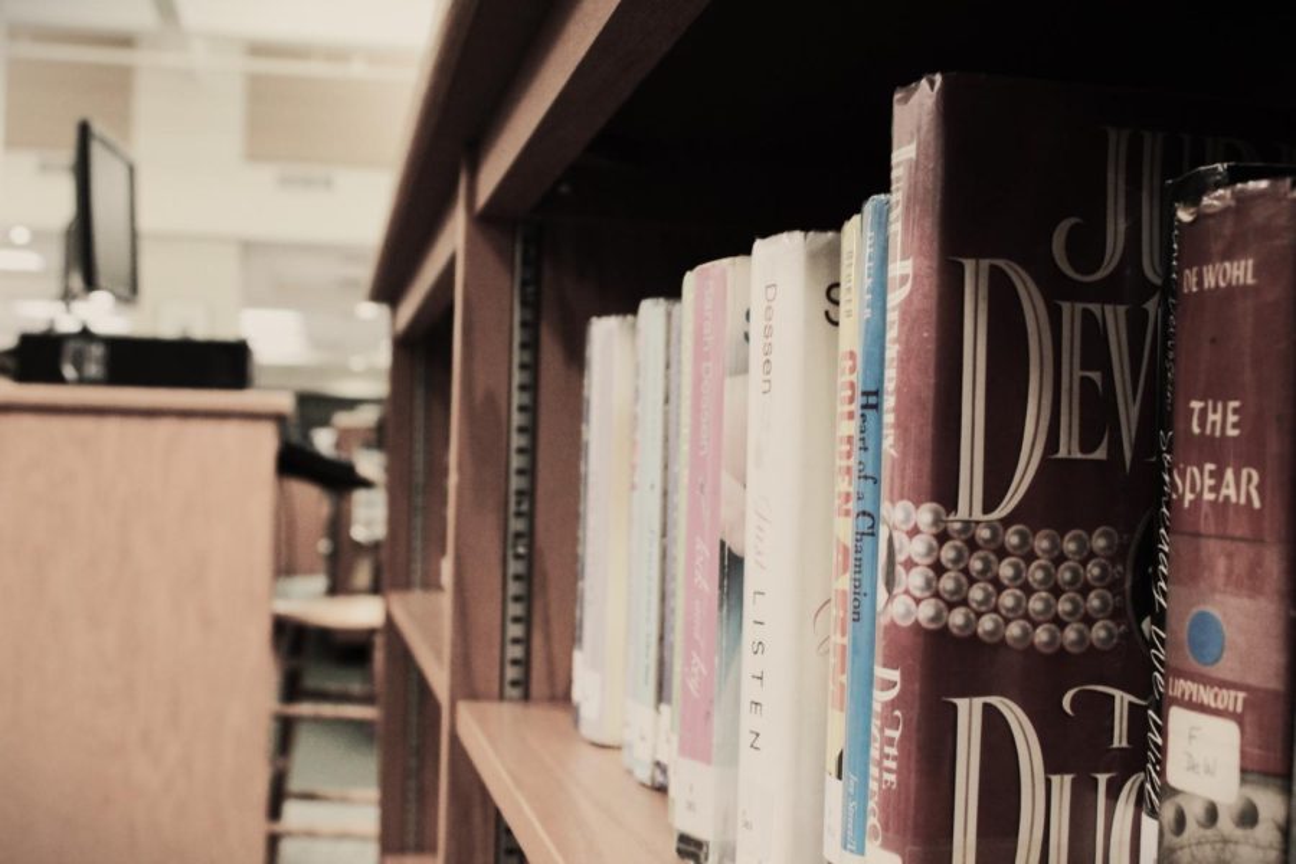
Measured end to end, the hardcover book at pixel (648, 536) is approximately 20.5 centimeters.
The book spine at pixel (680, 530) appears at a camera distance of 73.4 centimeters.
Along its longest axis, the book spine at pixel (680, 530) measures 22.0 centimeters.
